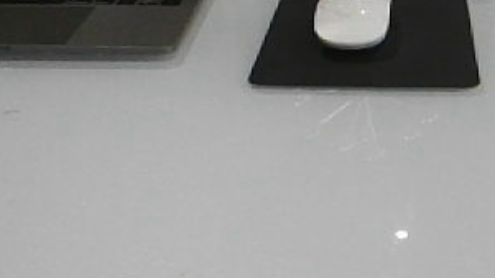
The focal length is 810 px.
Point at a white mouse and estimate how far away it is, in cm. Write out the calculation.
Location: (349, 17)
Endpoints: (314, 18), (388, 18)
Size in the image = 388 - 314 = 74 px
True size ≈ 5.7 cm
Distance = focal length * true size / size in the image = 810 * 5.7 / 74 = 62.4 cm
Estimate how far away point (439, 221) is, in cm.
42.7
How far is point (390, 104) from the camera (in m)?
0.545
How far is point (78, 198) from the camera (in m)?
0.456
